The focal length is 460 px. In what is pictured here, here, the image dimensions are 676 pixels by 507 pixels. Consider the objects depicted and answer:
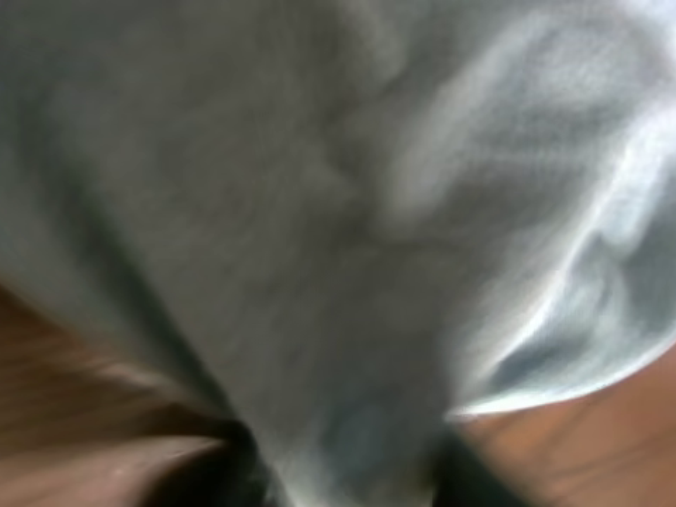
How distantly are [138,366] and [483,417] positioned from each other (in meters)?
0.10

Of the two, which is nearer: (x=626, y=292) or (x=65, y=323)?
(x=65, y=323)

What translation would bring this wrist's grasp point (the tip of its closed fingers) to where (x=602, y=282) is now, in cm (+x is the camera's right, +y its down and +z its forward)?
(7.3, -2.6, 3.1)

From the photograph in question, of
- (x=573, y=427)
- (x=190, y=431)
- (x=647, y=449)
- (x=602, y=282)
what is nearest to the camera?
(x=190, y=431)

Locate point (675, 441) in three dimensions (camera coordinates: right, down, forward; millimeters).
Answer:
(168, 94, 222)

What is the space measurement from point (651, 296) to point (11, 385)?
0.16m

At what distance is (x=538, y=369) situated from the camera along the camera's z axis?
0.426 ft

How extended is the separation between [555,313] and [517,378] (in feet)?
0.07

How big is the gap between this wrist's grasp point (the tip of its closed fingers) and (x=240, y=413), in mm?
21

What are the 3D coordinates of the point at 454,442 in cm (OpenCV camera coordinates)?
(1.8, 2.9, 6.9)

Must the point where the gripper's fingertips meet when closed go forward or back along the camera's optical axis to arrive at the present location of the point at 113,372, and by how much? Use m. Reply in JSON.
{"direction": "back", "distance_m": 0.020}

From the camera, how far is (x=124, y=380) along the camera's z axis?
0.251 feet

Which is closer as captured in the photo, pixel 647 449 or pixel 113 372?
pixel 113 372

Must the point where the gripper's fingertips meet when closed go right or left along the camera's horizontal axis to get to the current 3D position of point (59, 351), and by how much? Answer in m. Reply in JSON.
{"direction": "left", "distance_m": 0.043}

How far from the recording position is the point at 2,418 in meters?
0.07

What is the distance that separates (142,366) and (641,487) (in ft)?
0.89

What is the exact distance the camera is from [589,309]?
5.05 inches

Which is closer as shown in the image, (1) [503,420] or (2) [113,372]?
(2) [113,372]

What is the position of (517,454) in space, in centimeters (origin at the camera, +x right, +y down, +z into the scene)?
(6.2, 6.9, 15.6)

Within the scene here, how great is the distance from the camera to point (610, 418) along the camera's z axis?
0.576 ft

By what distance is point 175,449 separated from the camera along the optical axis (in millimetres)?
89

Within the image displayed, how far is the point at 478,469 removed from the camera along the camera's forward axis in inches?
2.43

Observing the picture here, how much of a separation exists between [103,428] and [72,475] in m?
0.01

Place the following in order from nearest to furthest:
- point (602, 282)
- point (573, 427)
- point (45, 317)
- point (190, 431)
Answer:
1. point (45, 317)
2. point (190, 431)
3. point (602, 282)
4. point (573, 427)

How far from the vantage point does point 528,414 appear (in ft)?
0.48

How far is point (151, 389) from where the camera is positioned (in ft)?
0.26

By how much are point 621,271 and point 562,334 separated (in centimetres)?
2.5
